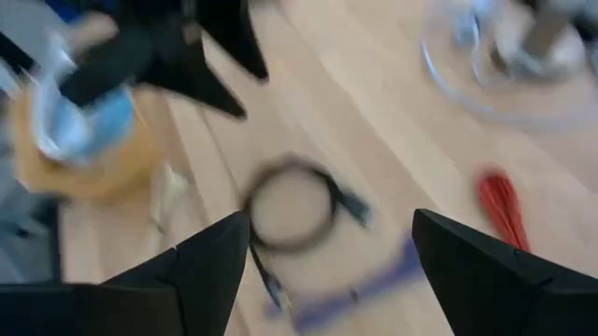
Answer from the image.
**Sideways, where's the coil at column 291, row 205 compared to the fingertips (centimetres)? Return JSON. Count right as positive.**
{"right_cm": -2.2}

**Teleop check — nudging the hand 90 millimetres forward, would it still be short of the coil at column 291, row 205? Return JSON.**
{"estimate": true}

